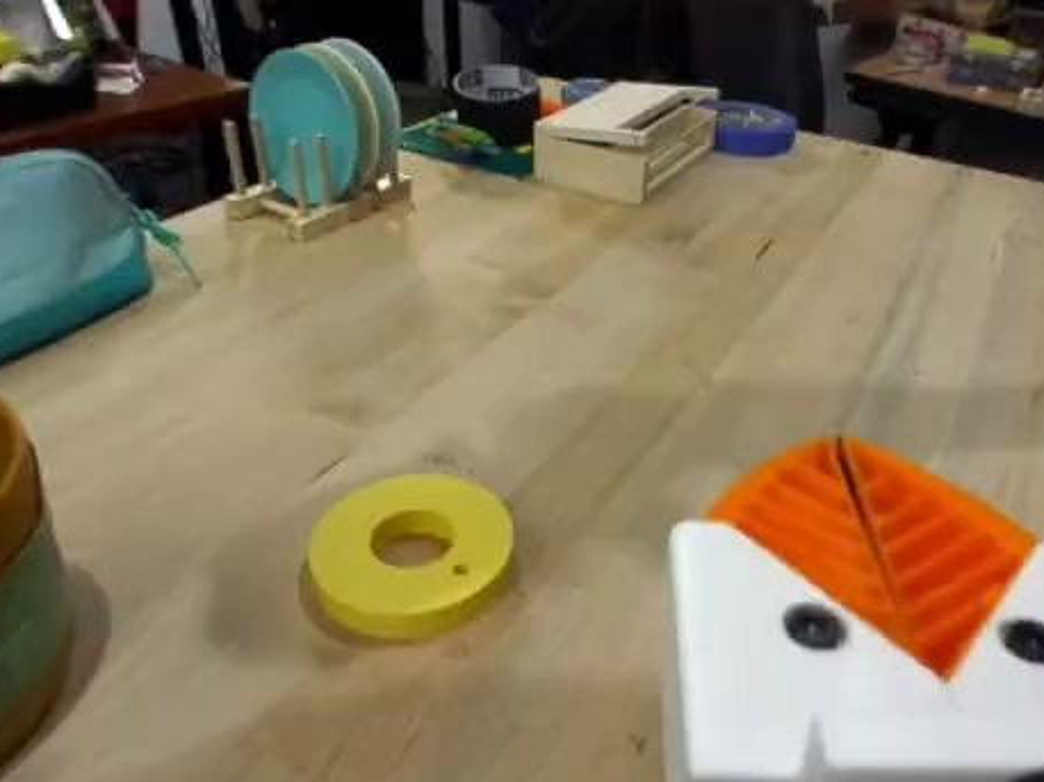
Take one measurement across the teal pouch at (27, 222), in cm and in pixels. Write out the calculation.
True size ≈ 11.1 cm
Edges: (15, 156), (50, 340)
Size in pixels = √((50 − 15)² + (340 − 156)²) = 187 px
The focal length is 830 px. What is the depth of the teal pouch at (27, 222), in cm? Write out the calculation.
Depth = focal length × true size / size in pixels = 830 × 11.1 / 187 = 49.3 cm
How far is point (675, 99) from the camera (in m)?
0.838
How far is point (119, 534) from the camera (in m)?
0.383
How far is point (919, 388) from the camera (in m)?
0.523
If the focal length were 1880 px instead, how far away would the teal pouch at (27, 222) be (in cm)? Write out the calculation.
Depth = focal length × true size / size in pixels = 1880 × 11.1 / 187 = 111.6 cm
